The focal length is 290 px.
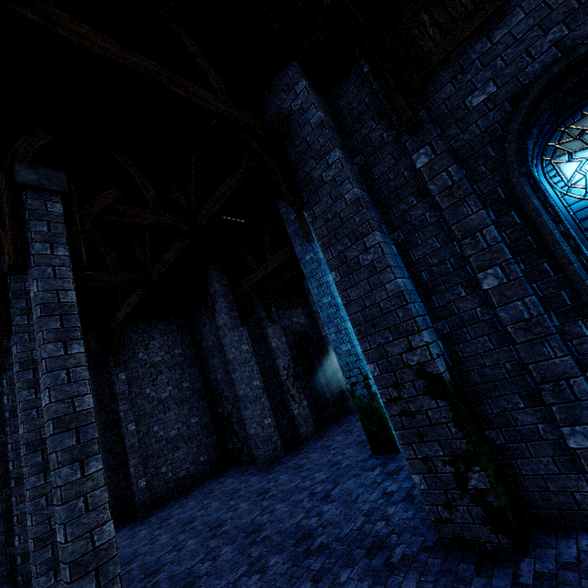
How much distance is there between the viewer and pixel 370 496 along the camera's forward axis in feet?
19.0

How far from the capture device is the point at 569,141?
3541 millimetres

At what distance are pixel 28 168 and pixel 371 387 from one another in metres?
8.46

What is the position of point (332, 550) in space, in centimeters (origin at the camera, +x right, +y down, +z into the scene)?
(59, 396, 453)

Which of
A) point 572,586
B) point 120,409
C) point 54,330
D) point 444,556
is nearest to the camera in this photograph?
point 572,586

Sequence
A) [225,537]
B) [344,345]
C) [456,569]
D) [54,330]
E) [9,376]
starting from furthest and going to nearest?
[9,376], [344,345], [225,537], [54,330], [456,569]

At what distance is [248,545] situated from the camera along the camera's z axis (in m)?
5.61

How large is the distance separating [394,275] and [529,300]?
155 cm

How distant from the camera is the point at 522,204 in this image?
11.1 feet

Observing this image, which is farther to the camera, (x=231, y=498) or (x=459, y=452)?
(x=231, y=498)

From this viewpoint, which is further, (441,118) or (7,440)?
(7,440)

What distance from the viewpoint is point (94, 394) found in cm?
1078

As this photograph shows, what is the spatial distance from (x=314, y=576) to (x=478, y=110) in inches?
263

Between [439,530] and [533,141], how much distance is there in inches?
196

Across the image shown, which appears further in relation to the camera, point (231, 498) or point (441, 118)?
point (231, 498)

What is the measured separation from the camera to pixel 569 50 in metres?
3.24

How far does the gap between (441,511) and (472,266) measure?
125 inches

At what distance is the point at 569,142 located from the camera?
3.54 meters

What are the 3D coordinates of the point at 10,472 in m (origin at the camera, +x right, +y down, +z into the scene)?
(-8.20, 5.17, 8.51)

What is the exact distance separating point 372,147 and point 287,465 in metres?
9.77

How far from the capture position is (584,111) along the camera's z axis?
11.3 feet

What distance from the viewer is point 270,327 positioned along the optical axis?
44.5ft

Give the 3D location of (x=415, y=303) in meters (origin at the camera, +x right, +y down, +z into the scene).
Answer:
(1.72, 0.14, 4.15)
